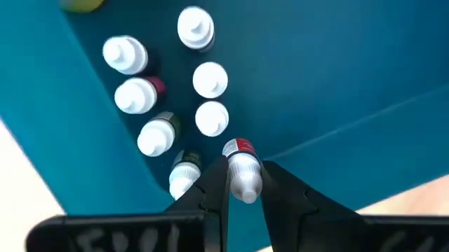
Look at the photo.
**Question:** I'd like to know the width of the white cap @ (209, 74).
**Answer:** 1.7 centimeters

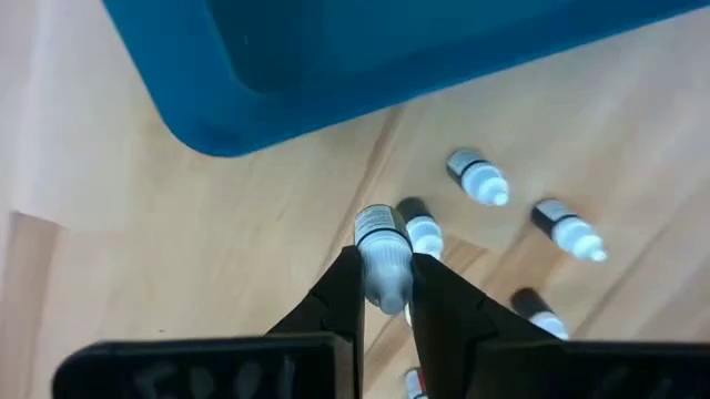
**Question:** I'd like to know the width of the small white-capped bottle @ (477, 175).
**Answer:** 1.7 centimeters

